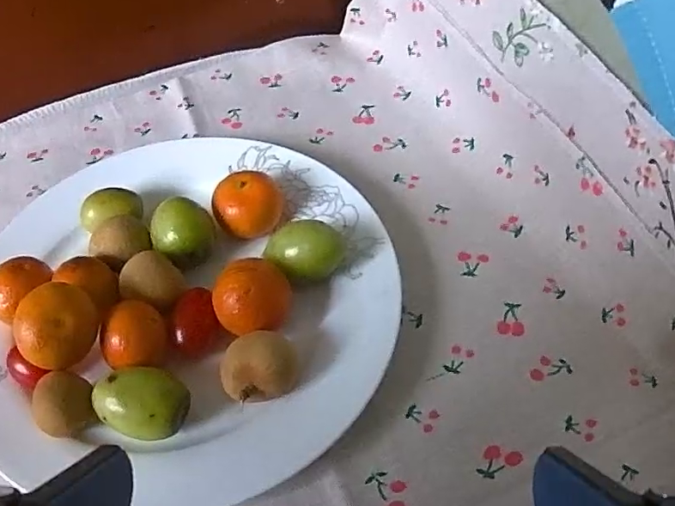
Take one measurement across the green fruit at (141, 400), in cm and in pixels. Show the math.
Actual span ≈ 2.7 cm
Edges: (141, 367), (141, 440)
Span in the image = 440 − 367 = 73 px
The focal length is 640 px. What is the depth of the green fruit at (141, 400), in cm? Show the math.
Distance from the camera = focal length × actual span ÷ span in the image = 640 × 2.7 ÷ 73 = 23.7 cm
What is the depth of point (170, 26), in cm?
37.2
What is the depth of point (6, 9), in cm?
31.9
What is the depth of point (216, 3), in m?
0.372
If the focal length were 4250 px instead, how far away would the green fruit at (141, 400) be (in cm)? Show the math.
Distance from the camera = focal length × actual span ÷ span in the image = 4250 × 2.7 ÷ 73 = 157.2 cm
